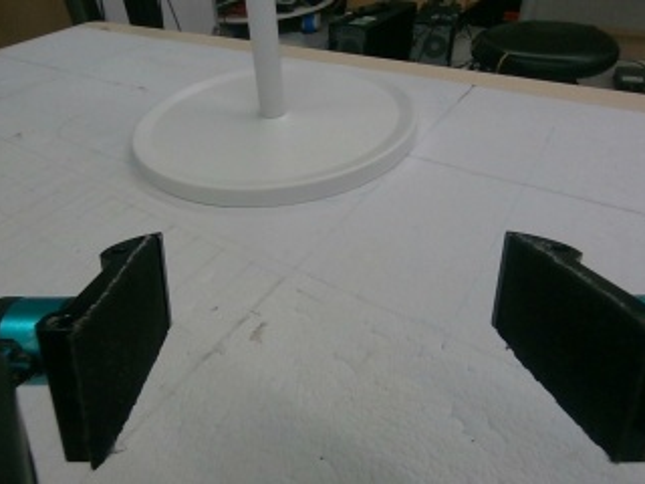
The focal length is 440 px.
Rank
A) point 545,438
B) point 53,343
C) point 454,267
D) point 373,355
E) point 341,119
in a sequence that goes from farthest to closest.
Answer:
point 341,119 → point 454,267 → point 373,355 → point 545,438 → point 53,343

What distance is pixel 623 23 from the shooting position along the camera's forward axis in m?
1.543

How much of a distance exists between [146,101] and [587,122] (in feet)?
1.140

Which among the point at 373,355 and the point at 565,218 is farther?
the point at 565,218

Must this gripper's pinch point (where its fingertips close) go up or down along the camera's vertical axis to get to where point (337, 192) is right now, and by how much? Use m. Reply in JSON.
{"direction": "up", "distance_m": 0.035}

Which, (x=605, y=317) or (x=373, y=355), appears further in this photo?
(x=373, y=355)

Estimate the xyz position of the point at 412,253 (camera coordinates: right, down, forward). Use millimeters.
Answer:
(42, 5, 214)

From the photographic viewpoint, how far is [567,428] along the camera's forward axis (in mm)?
146

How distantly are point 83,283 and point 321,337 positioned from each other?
121mm

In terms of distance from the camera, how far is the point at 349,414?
15.1cm

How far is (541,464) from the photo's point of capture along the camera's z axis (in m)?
0.138

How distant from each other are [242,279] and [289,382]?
6.0 centimetres

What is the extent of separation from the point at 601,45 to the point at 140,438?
3.919ft

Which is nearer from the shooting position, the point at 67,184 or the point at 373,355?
the point at 373,355

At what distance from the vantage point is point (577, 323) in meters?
0.079

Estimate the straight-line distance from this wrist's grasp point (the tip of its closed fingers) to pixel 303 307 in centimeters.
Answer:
8.0

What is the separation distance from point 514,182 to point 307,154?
0.120 meters

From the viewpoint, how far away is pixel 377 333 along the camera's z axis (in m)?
0.177

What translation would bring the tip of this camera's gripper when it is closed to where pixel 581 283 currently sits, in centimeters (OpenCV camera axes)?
(4.5, 0.1, -3.4)

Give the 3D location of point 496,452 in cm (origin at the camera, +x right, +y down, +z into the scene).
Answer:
(5.4, 6.6, 14.1)

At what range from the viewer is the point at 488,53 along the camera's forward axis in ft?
3.453

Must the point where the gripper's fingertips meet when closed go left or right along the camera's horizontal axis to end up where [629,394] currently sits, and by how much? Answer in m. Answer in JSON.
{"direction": "right", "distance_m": 0.046}

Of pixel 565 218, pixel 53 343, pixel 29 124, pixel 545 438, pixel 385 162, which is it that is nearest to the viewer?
pixel 53 343

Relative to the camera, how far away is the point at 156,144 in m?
0.291

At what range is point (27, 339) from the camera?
68mm

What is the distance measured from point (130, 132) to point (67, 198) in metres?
0.093

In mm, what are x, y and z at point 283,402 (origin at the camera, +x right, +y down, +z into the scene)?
(-14, 57, 155)
